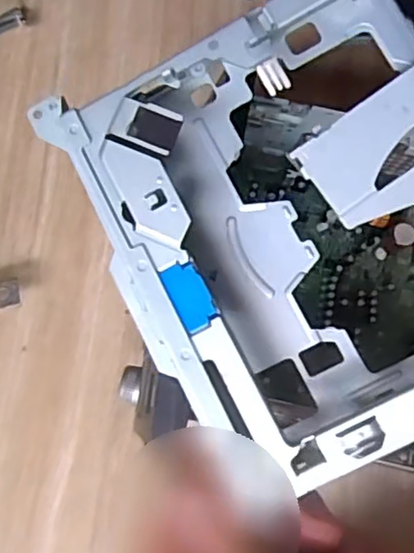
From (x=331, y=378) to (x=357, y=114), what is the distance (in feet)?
0.285

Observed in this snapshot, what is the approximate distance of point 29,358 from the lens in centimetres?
42.8

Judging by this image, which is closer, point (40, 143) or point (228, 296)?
point (228, 296)

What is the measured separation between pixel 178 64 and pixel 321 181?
6.0 cm

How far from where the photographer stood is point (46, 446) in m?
0.420

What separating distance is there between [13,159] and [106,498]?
24.1 centimetres

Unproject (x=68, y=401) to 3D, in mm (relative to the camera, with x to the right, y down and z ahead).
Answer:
(-91, 81, 424)

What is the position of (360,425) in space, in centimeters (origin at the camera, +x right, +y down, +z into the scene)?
(4.3, 4.2, 18.8)

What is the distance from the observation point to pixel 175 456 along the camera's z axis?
214mm

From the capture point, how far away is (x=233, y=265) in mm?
221

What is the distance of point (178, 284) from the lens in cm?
19.7

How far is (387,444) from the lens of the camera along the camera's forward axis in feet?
0.612

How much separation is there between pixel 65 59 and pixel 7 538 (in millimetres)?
333

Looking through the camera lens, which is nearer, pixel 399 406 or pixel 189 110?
pixel 399 406

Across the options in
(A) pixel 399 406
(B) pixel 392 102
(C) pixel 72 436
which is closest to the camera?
(A) pixel 399 406

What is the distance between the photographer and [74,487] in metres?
0.416

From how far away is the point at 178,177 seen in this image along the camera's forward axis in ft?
0.740

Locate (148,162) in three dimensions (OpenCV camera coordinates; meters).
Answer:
(-0.018, -0.036, 0.199)

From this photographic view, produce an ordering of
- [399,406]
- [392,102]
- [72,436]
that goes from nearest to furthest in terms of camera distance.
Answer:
[399,406]
[392,102]
[72,436]

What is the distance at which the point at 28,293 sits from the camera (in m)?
0.438

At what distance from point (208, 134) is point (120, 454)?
0.260 metres

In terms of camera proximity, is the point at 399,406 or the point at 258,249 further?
the point at 258,249

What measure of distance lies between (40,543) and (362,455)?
0.292 metres
